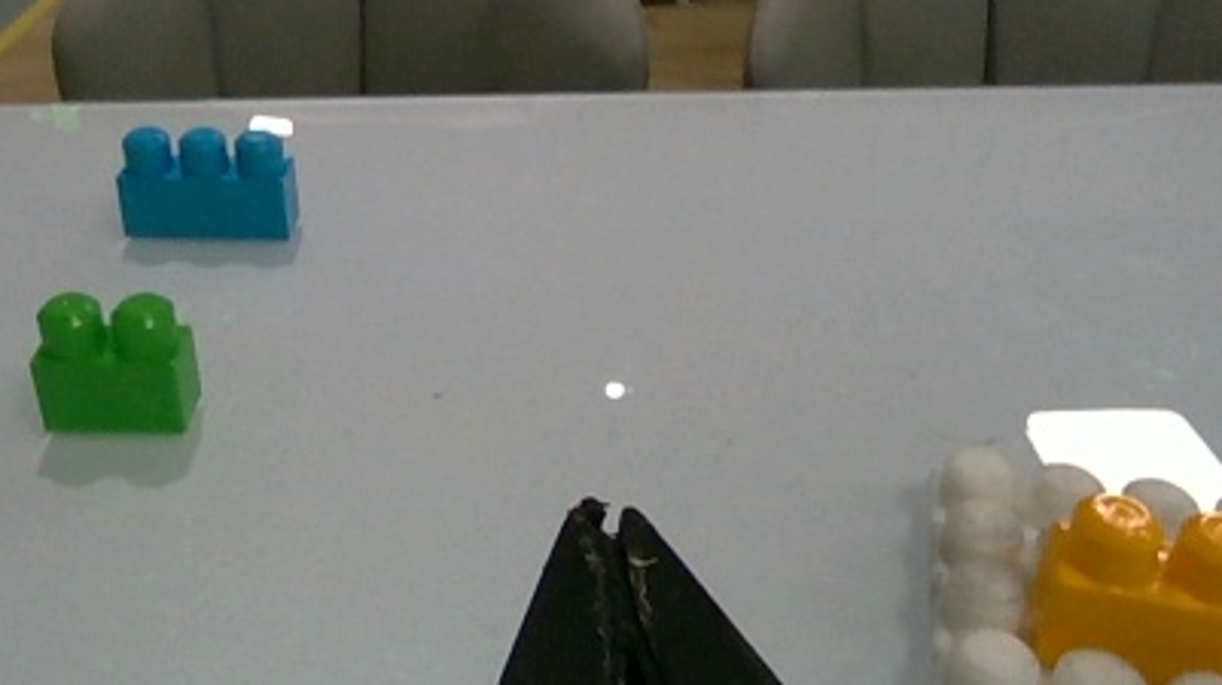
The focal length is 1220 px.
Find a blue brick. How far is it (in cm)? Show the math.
Pixel: (208, 193)
Edges: (117, 180), (297, 187)
Size in pixels = √((297 − 117)² + (187 − 180)²) = 180 px
True size ≈ 10.1 cm
Depth = focal length × true size ÷ size in pixels = 1220 × 10.1 ÷ 180 = 68.5 cm
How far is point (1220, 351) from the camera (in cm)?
58.0
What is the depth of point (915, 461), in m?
0.515
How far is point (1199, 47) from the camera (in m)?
0.983
